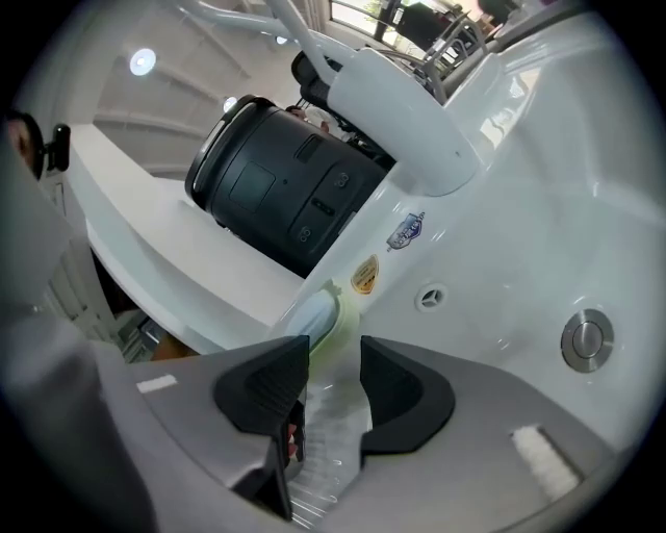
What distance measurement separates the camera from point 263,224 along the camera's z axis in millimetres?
515

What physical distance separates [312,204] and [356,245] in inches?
15.19

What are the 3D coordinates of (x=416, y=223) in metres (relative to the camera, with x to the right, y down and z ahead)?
(0.068, -0.032, 0.121)

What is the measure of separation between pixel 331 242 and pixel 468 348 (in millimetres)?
486

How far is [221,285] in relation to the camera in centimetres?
30.6

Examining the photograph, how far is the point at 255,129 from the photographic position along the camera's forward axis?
1.390 ft

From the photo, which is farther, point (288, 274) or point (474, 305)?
point (288, 274)

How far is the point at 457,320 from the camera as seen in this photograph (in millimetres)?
109

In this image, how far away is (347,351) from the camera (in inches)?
5.44

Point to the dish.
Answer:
(318,316)

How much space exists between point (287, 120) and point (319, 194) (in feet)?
1.041

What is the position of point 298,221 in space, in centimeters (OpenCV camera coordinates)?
(-12.5, -14.0, 52.1)

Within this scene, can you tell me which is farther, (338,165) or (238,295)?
(338,165)

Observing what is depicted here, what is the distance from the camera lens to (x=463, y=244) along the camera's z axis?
0.093 m

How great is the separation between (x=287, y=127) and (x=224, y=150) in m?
0.241

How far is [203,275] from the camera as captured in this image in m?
0.291

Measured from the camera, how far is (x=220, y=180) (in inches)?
17.80

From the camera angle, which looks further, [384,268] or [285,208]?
[285,208]
